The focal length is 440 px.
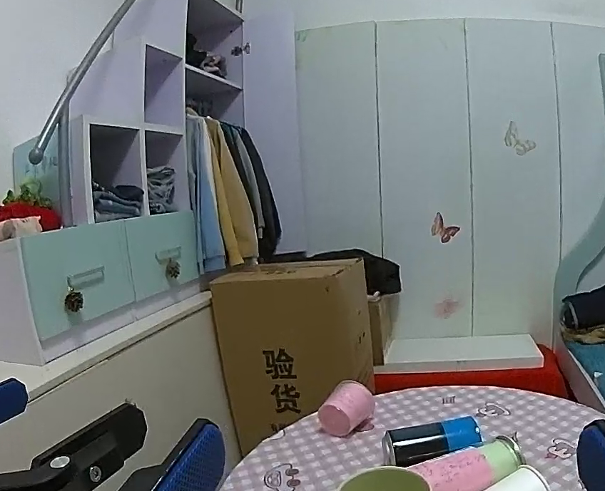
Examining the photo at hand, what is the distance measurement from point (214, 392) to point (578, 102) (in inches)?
72.02

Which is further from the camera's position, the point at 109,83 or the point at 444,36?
the point at 444,36

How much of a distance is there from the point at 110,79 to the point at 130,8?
50.2 centimetres

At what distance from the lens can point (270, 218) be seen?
183.3cm

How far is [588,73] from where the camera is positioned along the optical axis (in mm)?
1526

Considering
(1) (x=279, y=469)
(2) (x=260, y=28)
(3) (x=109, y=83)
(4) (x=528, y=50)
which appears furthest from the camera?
(2) (x=260, y=28)

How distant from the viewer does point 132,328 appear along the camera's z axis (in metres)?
1.127

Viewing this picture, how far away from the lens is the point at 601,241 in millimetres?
1560

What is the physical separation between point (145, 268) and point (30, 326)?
43.5 centimetres

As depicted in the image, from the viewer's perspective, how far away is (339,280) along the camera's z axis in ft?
4.070

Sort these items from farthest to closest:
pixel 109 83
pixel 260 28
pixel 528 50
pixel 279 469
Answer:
pixel 260 28 → pixel 528 50 → pixel 109 83 → pixel 279 469

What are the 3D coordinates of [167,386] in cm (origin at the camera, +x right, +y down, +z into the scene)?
(-38.6, 37.1, 113.7)

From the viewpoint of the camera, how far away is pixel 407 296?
1.874 meters

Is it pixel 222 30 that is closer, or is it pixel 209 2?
pixel 209 2

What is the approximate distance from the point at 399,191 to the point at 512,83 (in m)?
0.688

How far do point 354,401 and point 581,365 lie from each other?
1.150 metres

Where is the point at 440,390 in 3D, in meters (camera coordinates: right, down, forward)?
(0.226, 0.242, 0.681)

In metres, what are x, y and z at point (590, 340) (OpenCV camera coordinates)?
(1.068, 0.342, 1.369)

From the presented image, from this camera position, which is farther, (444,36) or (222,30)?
(222,30)

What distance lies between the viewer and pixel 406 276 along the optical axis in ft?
6.130

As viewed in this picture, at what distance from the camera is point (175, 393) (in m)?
1.161

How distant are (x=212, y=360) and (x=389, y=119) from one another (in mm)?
1204

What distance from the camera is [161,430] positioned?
1.076 metres
